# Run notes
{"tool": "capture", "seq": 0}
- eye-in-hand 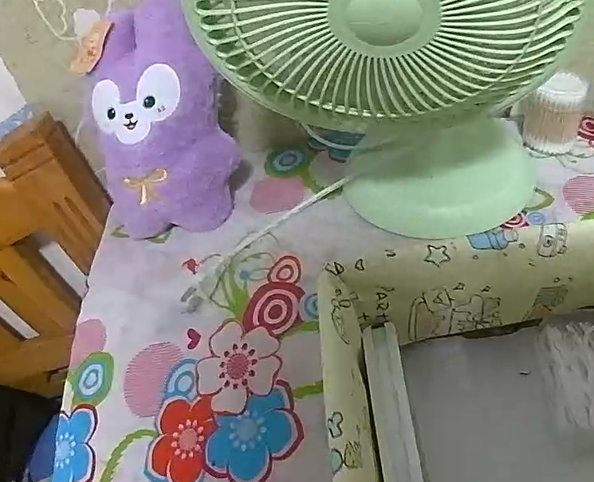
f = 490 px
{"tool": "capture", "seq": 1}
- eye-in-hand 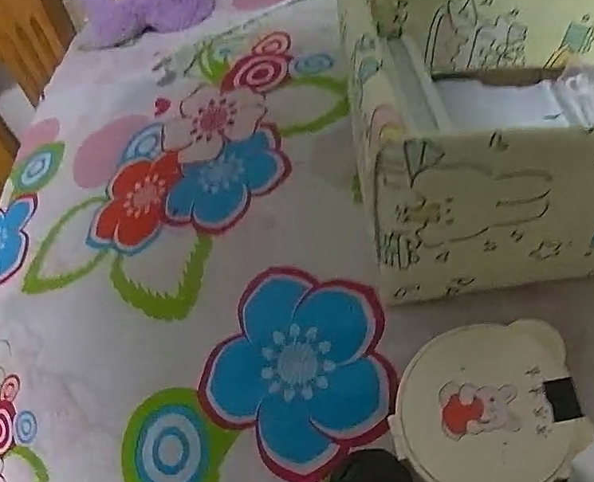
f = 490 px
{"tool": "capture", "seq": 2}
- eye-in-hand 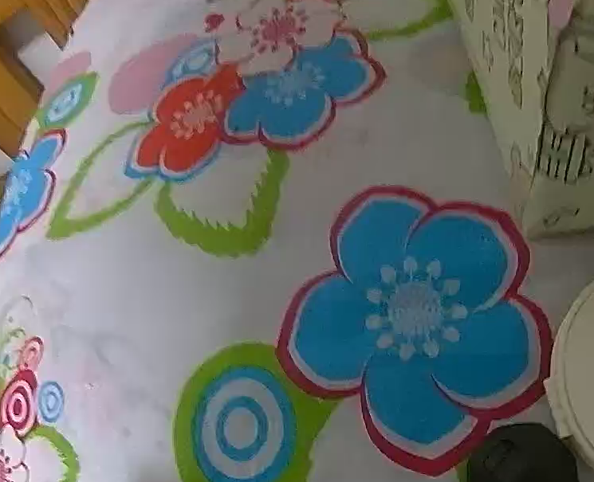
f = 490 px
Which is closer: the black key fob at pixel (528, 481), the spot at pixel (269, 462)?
the black key fob at pixel (528, 481)
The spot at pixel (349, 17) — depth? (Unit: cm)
23.8 cm
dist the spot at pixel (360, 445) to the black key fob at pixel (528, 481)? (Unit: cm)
5.0 cm
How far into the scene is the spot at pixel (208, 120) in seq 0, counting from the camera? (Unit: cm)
42.1 cm
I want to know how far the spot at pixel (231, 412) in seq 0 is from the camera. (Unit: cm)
32.8 cm
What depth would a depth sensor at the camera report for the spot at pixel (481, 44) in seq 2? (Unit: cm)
16.4 cm
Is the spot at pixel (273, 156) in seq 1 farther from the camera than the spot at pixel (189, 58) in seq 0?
no
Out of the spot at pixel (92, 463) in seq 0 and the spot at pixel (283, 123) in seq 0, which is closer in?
the spot at pixel (92, 463) in seq 0
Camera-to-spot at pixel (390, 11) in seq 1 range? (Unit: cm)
23.9 cm
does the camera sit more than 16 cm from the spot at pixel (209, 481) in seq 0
yes
